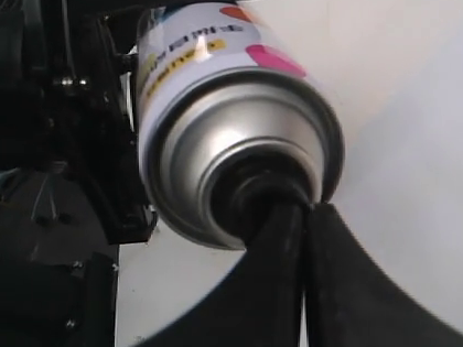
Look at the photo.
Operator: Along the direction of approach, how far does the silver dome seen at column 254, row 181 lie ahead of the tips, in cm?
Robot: 1.4
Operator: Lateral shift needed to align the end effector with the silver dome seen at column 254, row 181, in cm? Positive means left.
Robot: 1.1
